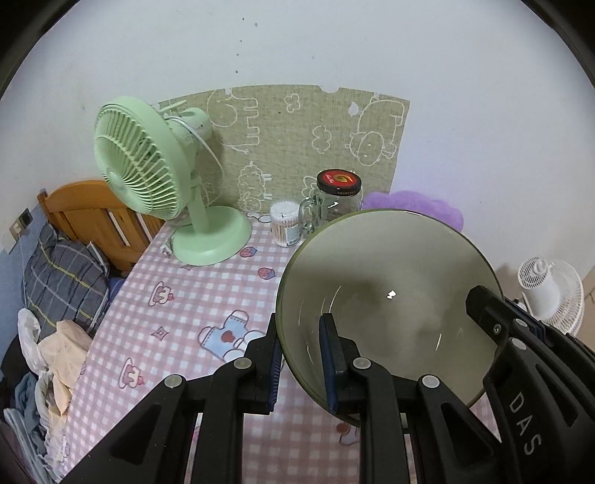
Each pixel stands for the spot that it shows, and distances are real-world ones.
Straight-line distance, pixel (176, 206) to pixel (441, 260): 12 inches.
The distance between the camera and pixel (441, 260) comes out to 5 inches.
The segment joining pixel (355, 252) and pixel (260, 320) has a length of 9 inches.
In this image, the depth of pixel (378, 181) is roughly 16 inches.
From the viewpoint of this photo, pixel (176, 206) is 11 inches away.
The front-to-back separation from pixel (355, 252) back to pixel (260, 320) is 8 inches.
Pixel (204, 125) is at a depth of 12 inches.
